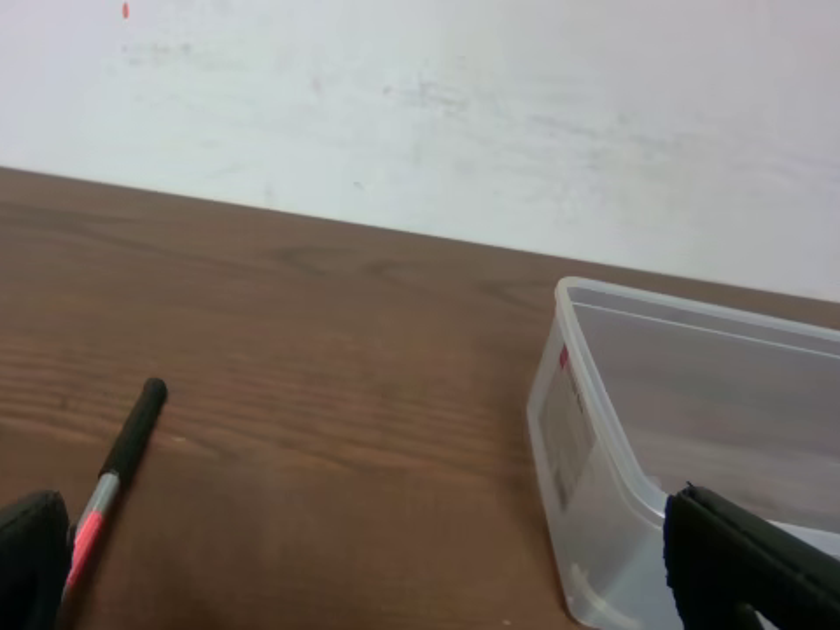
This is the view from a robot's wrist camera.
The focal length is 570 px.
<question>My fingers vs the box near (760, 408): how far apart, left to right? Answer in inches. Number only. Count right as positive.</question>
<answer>10.2</answer>
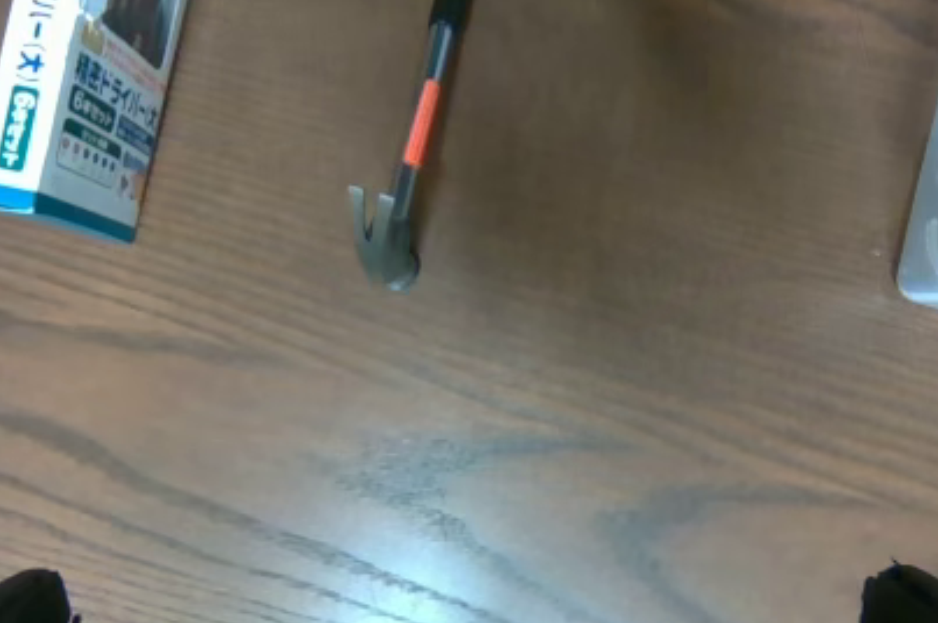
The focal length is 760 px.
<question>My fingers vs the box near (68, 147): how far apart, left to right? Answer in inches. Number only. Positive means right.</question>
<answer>-5.6</answer>
